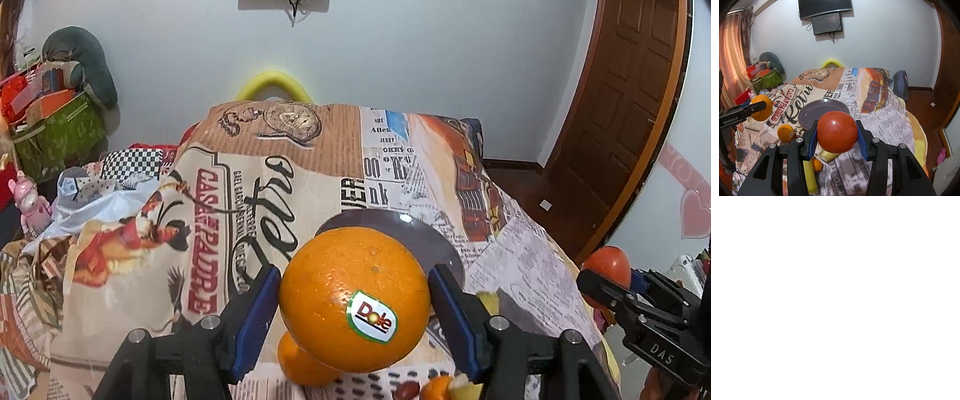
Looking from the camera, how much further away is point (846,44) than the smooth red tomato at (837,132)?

I'd say 1.046 m.

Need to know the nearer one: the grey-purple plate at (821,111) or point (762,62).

The grey-purple plate at (821,111) is in front.

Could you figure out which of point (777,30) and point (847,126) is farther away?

Point (777,30), by depth.

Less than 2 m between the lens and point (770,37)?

Yes.

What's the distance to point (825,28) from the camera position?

The camera is 0.952 m from point (825,28).

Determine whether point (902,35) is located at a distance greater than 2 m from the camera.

No.

